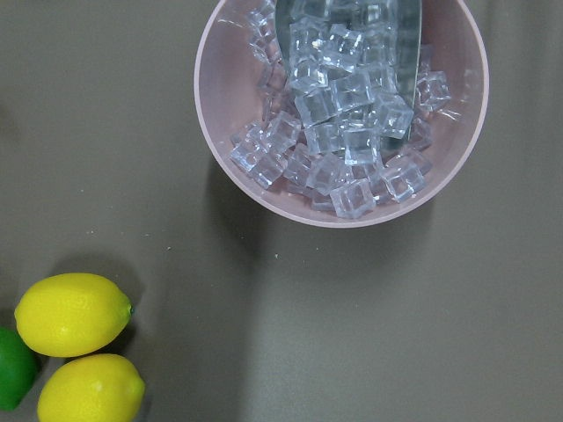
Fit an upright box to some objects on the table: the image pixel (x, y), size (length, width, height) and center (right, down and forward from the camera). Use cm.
yellow lemon: [64, 315], [8.0, 6.2, 6.3], [-16.6, 8.3, 34.3] cm

